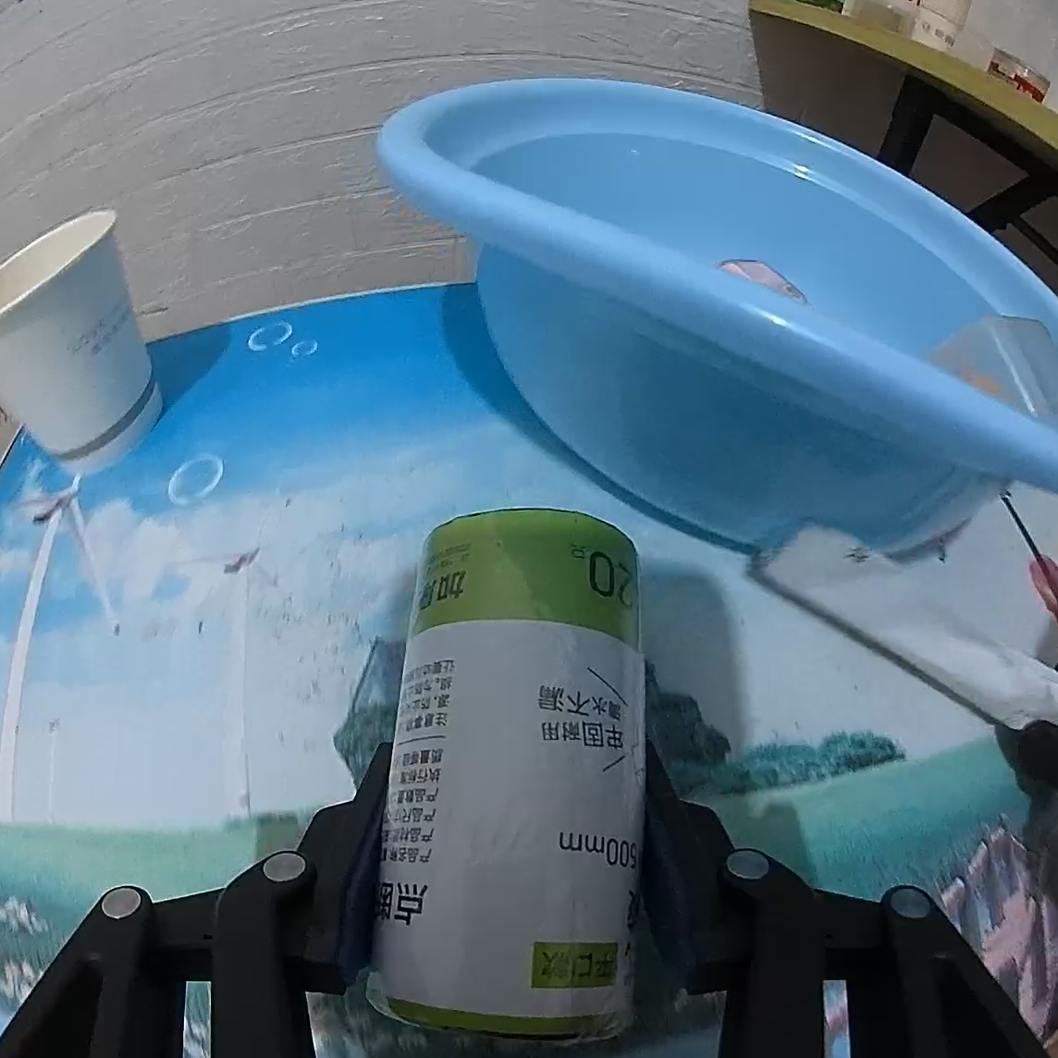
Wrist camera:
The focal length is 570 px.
### If the wrist camera rolled 180 degrees about its lens axis, on which side of the roll would the sachet seen at (935,649) appear, left or right?
left

### Looking from the camera, where would a wedge on the sachet seen at (935,649) stop it from drifting sideways into the roll, left or right?
left

### To make the sachet seen at (935,649) as far from the camera as the roll, which way would the sachet seen at (935,649) need to move, away from the camera or toward the camera?
toward the camera

### Leaving out the nearer of the roll and the sachet seen at (935,649) to the camera, is the roll the one left?
no

